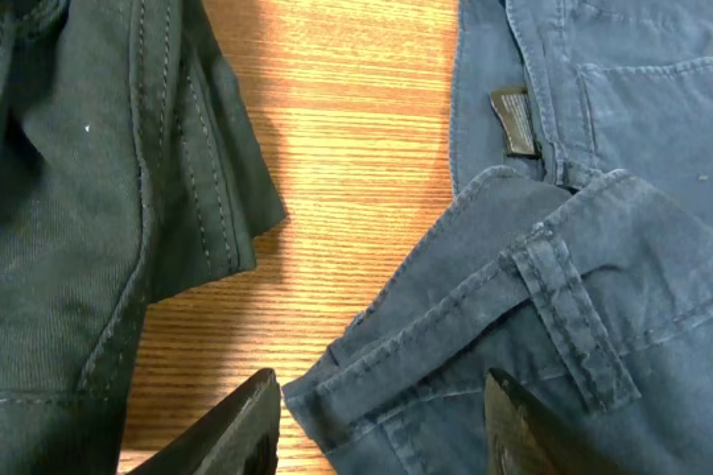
Distance from the claw tips to the dark garment at pixel (119, 195) is estimated at 0.07 metres.
